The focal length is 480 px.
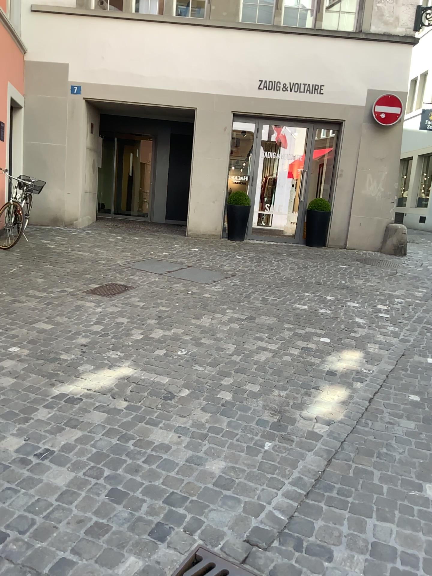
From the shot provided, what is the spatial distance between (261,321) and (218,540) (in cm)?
276

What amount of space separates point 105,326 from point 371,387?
219cm

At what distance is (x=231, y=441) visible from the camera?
8.28ft

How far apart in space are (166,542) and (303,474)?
0.77 metres

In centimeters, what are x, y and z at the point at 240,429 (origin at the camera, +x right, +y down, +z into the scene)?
(13, 79, 264)

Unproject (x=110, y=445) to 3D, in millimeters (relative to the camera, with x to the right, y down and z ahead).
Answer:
(-537, 801, 2412)

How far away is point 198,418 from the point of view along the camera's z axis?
2.72m

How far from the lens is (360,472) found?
2.32 meters

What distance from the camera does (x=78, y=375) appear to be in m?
3.14

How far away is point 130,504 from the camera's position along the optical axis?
6.61 ft

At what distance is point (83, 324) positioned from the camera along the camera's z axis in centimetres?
409

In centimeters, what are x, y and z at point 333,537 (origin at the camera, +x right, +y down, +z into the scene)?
(46, 100, 190)

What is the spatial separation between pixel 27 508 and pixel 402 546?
59.3 inches

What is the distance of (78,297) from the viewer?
4.83m

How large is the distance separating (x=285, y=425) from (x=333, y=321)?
2.09 metres

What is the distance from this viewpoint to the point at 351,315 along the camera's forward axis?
4.86 meters

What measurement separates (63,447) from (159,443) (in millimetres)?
476

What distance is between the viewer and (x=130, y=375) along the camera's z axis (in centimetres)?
319
